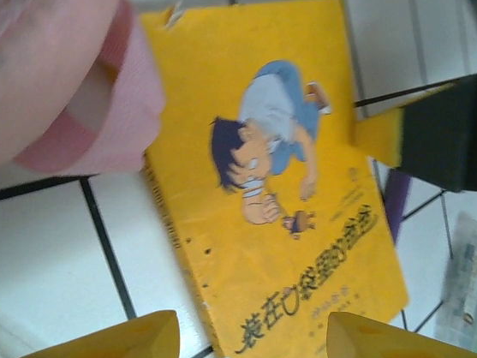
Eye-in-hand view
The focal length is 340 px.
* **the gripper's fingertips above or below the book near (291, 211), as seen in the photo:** Below
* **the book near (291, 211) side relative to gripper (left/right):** Right
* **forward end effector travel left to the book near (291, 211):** 9.8 centimeters
